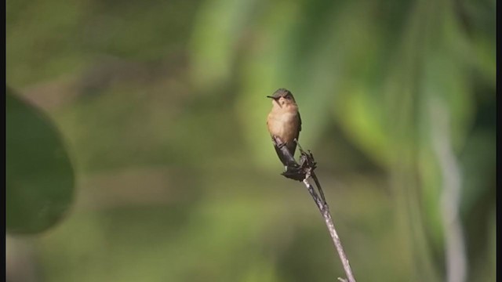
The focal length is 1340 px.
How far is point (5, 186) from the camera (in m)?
1.132
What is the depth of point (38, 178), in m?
1.104
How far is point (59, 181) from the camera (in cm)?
110.9
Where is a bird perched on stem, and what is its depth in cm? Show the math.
Location: (284, 124)
Endpoints: (281, 88), (286, 169)
Size in pixels = √((286 − 281)² + (169 − 88)²) = 81 px
Actual size ≈ 5.7 cm
Distance from the camera = focal length × actual size / size in pixels = 1340 × 5.7 / 81 = 94.3 cm
